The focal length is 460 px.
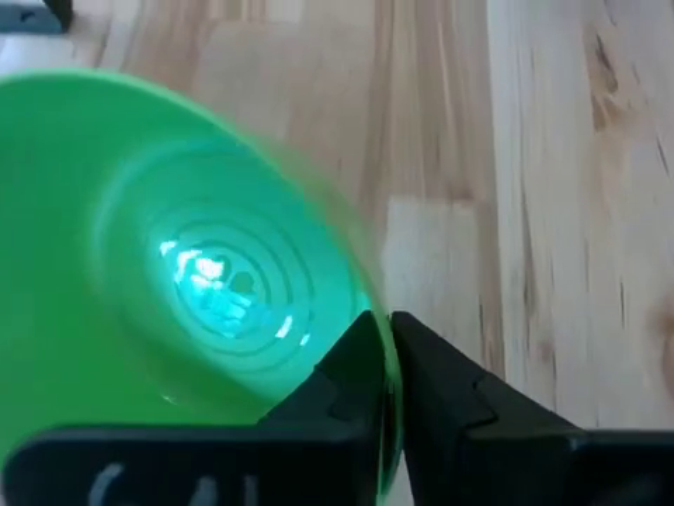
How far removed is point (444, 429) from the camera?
0.215ft

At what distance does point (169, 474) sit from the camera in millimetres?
35

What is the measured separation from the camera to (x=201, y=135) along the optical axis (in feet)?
0.394

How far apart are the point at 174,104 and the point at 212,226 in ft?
0.110

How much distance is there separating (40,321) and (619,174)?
0.688 ft

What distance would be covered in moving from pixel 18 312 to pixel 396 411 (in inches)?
4.14

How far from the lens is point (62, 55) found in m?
0.214

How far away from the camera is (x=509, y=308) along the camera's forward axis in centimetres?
16.5

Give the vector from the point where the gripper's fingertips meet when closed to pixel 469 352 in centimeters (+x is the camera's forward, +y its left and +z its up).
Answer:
(5.2, -3.4, -1.5)

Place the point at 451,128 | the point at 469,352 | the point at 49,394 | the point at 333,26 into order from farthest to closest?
1. the point at 333,26
2. the point at 451,128
3. the point at 469,352
4. the point at 49,394

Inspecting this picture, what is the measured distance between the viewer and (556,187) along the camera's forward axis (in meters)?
0.180

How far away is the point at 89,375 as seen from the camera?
0.424 ft

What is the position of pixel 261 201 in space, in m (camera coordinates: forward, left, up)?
(0.124, 0.020, 0.014)

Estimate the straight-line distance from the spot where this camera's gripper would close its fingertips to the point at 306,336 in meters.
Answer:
0.029

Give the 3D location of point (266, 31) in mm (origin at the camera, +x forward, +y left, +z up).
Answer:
(213, 33, 103)

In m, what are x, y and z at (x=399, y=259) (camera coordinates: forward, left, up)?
(0.173, -0.024, -0.002)

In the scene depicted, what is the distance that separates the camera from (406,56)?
0.205m

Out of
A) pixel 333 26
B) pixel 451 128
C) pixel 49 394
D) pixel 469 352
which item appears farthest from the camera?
pixel 333 26

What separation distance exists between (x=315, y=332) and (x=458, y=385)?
63 millimetres

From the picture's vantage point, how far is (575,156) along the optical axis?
0.184 m

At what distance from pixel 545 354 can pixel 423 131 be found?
0.331 ft

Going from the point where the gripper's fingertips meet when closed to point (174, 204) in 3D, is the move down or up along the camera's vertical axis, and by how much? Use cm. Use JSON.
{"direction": "up", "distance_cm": 3.4}

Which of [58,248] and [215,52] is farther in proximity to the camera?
[215,52]

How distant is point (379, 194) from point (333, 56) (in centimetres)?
7.2

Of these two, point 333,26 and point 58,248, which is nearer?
point 58,248

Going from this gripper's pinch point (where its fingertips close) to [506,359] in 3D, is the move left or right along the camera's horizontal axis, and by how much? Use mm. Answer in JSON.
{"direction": "right", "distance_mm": 47}

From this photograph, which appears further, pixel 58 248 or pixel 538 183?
pixel 538 183
